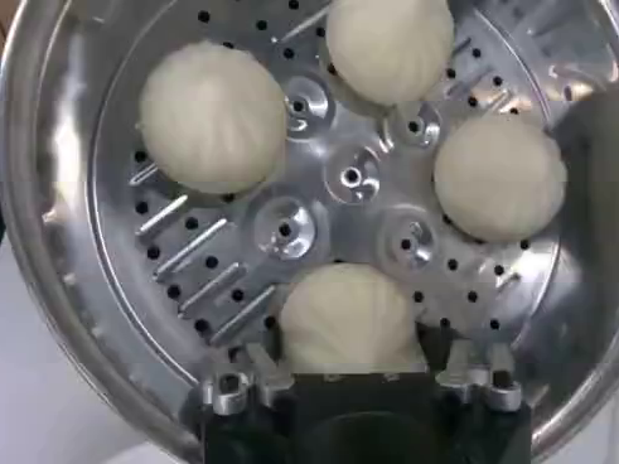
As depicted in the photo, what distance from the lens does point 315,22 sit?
250mm

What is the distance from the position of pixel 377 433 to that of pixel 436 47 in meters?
0.199

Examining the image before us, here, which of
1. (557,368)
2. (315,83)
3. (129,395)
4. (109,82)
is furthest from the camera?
(315,83)

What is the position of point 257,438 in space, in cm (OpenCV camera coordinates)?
(-1.4, 5.6, 11.1)

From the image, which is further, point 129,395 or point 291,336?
point 291,336

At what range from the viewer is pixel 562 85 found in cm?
23.0

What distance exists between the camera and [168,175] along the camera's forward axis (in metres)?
0.228

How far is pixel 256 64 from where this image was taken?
8.18 inches

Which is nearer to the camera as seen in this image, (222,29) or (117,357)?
(117,357)

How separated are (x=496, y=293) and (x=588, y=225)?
0.207 feet

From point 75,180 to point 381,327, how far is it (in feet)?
0.531

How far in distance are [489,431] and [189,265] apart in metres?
0.164

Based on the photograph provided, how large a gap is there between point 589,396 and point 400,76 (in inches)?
7.06

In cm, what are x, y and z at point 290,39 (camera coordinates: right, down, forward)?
(-1.1, -11.5, 24.7)

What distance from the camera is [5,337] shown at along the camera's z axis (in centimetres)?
34.5

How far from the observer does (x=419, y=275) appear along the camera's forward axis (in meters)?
0.239

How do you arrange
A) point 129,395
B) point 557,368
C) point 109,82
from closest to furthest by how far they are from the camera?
point 129,395 < point 557,368 < point 109,82

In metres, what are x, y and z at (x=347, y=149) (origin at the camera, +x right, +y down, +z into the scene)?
(0.023, -0.049, 0.243)

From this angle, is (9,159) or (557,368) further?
(557,368)

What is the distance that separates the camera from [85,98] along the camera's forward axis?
206 mm

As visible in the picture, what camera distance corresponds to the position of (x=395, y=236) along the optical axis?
0.240 metres

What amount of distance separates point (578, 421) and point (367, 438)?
0.388 feet

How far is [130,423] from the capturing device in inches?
5.76
